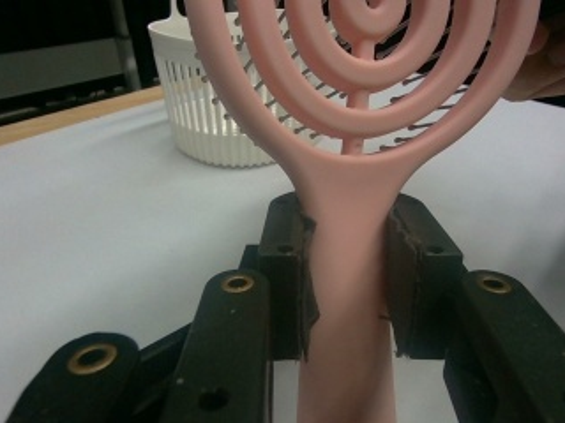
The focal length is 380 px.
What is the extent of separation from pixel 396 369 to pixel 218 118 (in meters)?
0.217

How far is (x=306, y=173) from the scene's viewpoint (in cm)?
7.5

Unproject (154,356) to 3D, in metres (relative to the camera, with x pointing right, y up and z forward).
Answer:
(-0.022, -0.025, 0.066)

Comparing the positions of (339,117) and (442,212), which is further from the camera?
(442,212)

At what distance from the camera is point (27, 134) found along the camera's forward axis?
0.423 m

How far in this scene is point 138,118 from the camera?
409 mm

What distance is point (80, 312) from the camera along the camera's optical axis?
20.5 cm

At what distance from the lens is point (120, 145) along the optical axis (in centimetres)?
35.9

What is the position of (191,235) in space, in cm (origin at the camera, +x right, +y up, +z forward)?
(-5.9, -1.6, 25.6)

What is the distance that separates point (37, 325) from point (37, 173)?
6.49 inches

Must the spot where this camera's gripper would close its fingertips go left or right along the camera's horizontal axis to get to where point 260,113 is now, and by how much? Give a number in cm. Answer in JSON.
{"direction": "left", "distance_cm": 2.1}

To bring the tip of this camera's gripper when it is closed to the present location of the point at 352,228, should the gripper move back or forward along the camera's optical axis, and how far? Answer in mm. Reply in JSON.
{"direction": "back", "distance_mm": 33}

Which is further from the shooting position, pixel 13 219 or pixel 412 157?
pixel 13 219

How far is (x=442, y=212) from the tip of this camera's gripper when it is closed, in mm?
194

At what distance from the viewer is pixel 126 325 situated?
0.652 feet

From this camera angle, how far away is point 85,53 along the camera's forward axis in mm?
1653

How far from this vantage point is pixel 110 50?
5.615ft

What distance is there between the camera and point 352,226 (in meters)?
0.079

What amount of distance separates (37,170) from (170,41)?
0.508 feet

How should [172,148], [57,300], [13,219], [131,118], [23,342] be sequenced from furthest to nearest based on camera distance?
[131,118]
[172,148]
[13,219]
[57,300]
[23,342]

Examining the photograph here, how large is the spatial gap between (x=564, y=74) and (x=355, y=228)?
0.405 ft

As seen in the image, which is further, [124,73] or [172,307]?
[124,73]

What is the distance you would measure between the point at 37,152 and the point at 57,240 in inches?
5.41

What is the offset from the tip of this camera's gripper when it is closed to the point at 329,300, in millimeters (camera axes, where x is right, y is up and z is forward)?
(-7, -12, -28)

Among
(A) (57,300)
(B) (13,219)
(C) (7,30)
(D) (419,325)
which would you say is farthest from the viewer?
(C) (7,30)

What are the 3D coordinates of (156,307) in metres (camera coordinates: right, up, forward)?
(-0.067, -0.051, 0.208)

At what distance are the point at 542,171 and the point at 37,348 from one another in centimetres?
39.2
